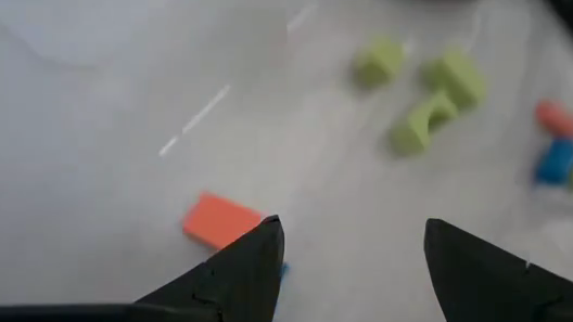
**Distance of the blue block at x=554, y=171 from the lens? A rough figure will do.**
From the viewpoint of this photo, the blue block at x=554, y=171 is 15 in away.

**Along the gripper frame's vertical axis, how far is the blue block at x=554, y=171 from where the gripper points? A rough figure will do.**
The gripper's vertical error to the blue block at x=554, y=171, expressed in its own frame, is 3 in down.

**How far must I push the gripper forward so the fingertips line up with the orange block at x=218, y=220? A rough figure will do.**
Along the gripper's pointing direction, the orange block at x=218, y=220 lies ahead of the fingertips by 4 in.

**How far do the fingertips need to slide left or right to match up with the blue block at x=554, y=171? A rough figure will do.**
Taken left-right from the claw, the blue block at x=554, y=171 is located 10 in to the right.

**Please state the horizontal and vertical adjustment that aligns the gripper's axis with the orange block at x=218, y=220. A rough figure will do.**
In the gripper's frame, pointing the fingers straight at the orange block at x=218, y=220 calls for a shift of 3 in to the left and 2 in down.

